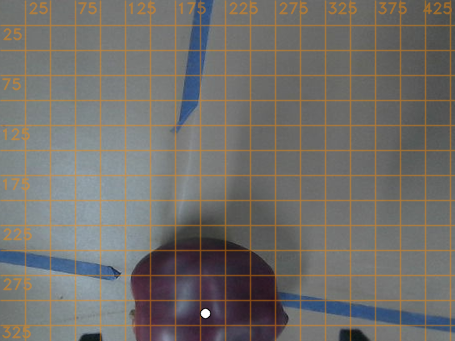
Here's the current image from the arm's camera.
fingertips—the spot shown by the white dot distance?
Distance from the fingertips to the spot shown by the white dot: 3.3 cm.
